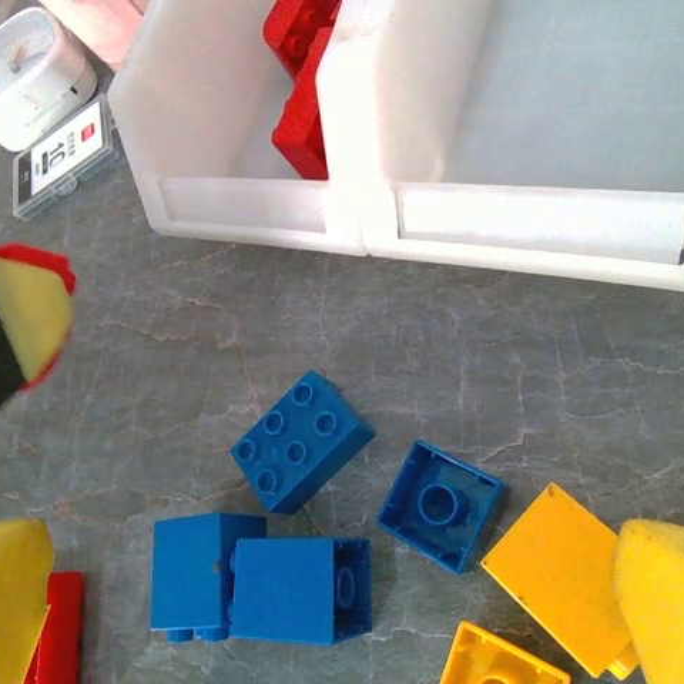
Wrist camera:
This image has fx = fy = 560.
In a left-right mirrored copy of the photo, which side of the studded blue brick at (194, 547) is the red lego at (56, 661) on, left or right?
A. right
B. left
A
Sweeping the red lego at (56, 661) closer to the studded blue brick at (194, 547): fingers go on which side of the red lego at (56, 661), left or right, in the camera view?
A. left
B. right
A
